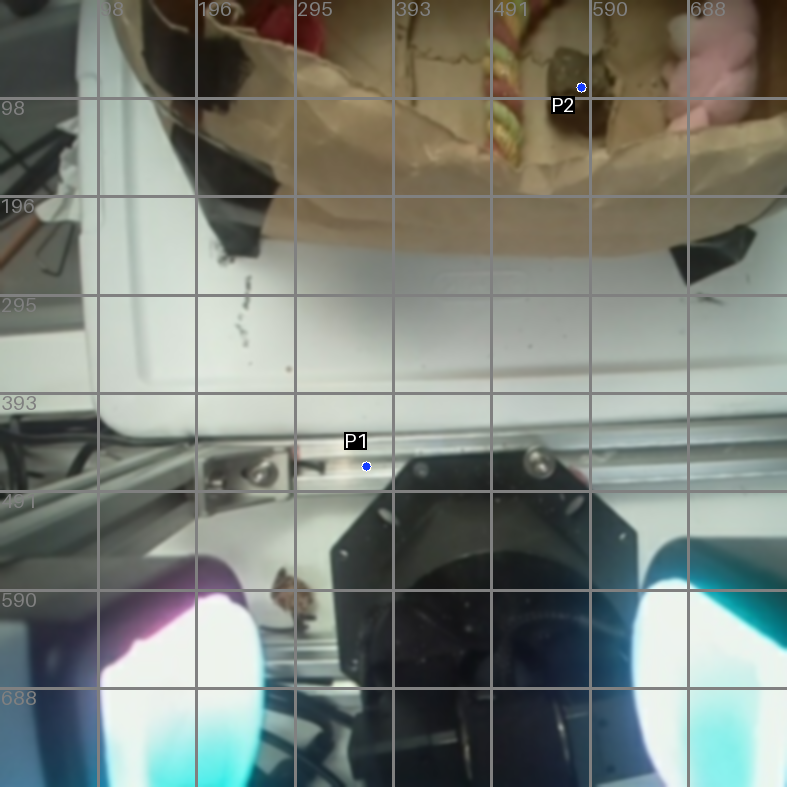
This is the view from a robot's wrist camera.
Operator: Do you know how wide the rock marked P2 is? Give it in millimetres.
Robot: approx. 32 millimeters
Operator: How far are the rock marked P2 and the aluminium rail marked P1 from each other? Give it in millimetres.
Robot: approx. 224 millimeters
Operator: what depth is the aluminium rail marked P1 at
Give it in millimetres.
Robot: approx. 300 millimeters
